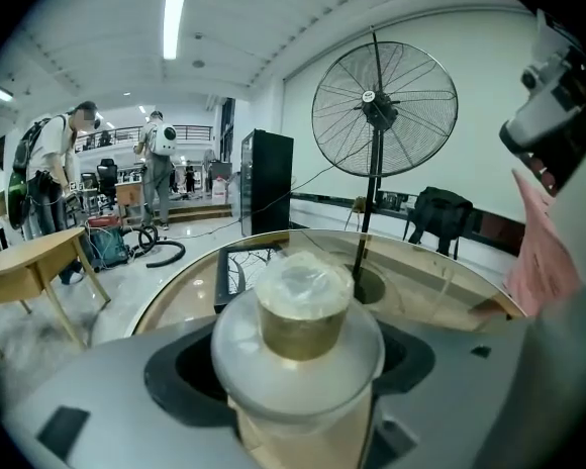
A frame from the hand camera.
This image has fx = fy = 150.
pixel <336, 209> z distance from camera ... 1.59 m
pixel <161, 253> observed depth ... 1.21 m
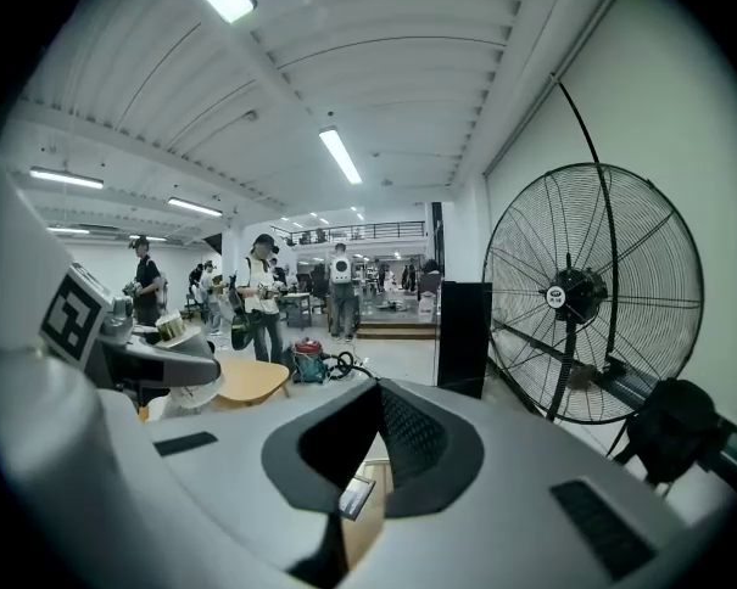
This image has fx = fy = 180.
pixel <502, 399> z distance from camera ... 1.33 m
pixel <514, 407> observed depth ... 1.20 m
